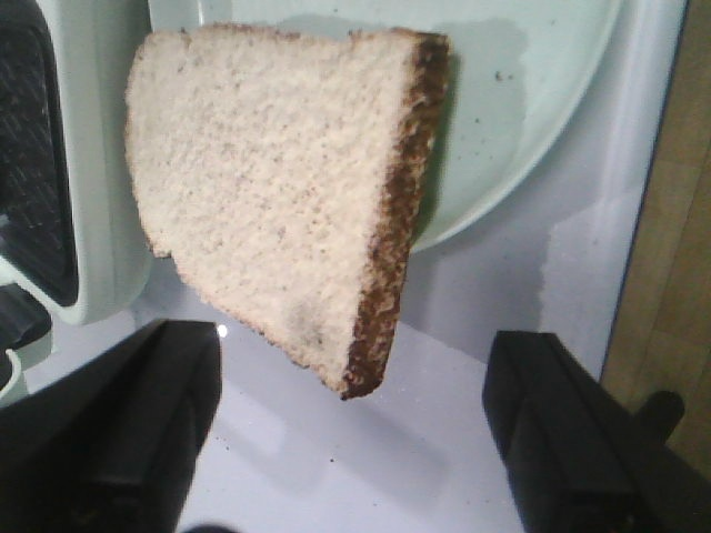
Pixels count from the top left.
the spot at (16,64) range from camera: 251 millimetres.
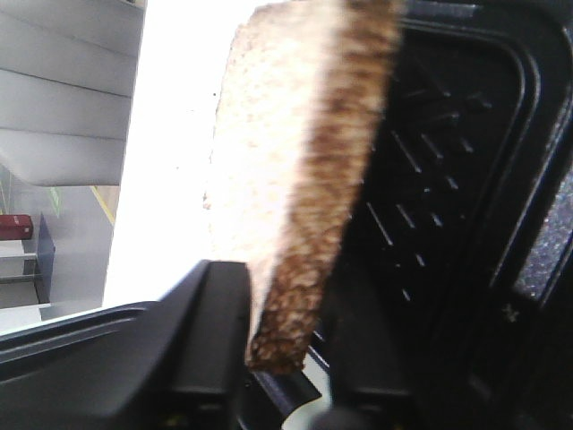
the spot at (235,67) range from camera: 189 millimetres.
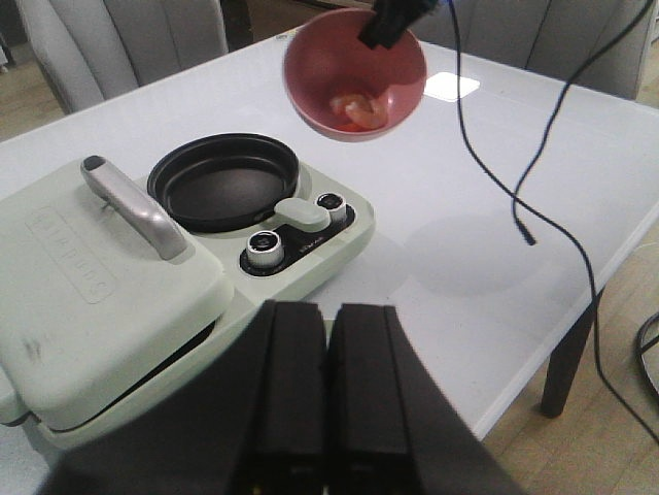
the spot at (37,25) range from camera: 1086 millimetres.
